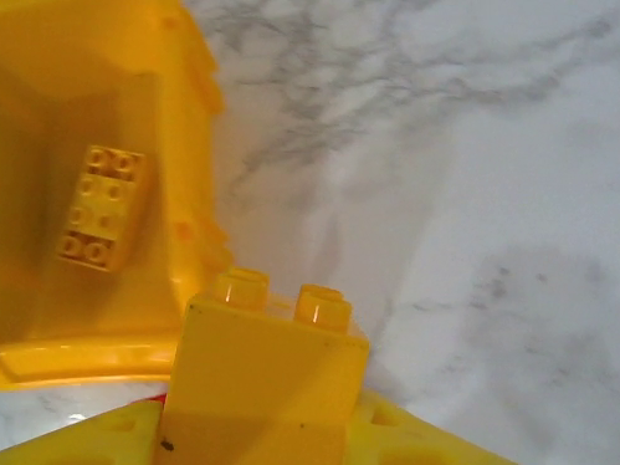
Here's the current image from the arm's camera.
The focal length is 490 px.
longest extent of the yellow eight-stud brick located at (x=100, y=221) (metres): 0.06
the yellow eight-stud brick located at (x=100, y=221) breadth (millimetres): 36
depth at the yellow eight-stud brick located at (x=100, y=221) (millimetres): 247
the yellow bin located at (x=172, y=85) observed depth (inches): 8
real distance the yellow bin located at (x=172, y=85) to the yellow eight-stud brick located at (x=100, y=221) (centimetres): 9
